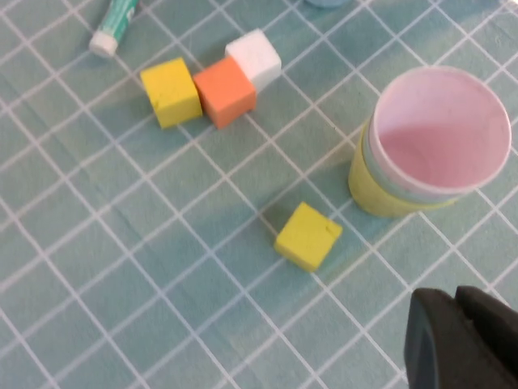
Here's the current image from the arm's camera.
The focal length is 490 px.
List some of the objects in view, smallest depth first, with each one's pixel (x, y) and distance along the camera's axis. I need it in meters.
- pink cup: [440, 131]; 0.332 m
- yellow cube: [308, 236]; 0.341 m
- yellow cube: [172, 93]; 0.364 m
- orange cube: [225, 92]; 0.365 m
- white cube: [253, 52]; 0.382 m
- green tube: [104, 42]; 0.394 m

